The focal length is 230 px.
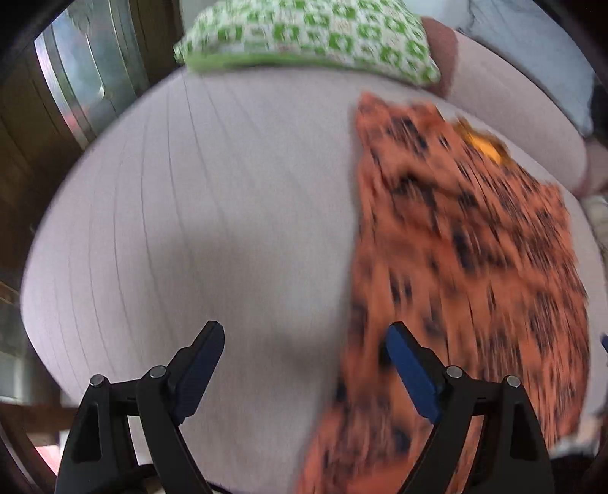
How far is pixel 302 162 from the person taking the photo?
0.224 metres

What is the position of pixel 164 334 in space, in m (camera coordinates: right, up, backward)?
(-0.101, -0.053, -0.144)

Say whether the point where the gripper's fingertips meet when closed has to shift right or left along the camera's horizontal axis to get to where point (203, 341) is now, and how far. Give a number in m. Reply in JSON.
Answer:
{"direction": "left", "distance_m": 0.043}

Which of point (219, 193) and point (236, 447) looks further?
point (219, 193)

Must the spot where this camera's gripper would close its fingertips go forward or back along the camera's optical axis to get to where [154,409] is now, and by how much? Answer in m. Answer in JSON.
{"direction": "back", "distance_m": 0.081}

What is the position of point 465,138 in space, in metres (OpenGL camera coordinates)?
(0.277, 0.210, -0.281)

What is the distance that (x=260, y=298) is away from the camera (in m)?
0.163

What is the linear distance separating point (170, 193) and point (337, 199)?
0.161 metres

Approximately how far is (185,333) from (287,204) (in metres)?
0.134

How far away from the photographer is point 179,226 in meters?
0.181

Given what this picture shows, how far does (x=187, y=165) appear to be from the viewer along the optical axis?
21.2cm

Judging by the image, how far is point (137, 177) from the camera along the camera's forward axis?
0.666 ft

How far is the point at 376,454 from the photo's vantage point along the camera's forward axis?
0.110 m

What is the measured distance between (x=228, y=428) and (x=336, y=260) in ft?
0.489

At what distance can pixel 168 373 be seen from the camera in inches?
2.64

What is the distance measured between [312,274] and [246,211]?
7.9 centimetres

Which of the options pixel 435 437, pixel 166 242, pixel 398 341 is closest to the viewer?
pixel 435 437

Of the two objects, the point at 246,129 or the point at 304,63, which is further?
the point at 304,63

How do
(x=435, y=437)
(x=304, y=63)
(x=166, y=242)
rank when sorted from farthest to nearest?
(x=304, y=63) → (x=166, y=242) → (x=435, y=437)

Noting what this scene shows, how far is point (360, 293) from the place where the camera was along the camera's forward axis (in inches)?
6.38

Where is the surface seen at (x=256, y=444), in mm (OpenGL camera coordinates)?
(-31, -123, -120)

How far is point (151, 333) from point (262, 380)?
90 mm

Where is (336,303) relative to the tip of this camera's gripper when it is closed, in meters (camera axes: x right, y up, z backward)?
(0.025, 0.005, -0.036)

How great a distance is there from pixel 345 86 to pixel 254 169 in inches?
11.02

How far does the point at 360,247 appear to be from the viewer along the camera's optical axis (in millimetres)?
181

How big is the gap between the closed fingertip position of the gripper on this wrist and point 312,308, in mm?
34

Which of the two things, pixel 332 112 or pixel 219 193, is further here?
pixel 332 112
